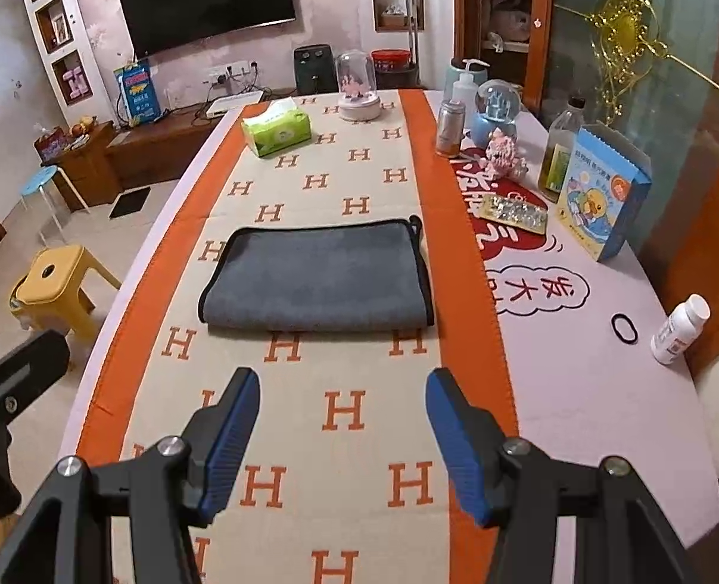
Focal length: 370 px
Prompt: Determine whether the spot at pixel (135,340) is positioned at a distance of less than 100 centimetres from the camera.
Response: yes

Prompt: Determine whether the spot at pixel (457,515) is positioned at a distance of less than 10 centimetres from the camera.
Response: no

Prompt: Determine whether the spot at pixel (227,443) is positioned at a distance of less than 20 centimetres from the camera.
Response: yes

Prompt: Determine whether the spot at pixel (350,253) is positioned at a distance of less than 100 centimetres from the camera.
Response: yes

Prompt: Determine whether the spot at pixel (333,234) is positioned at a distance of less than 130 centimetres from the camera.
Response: yes

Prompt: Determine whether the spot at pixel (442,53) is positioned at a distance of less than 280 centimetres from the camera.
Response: yes

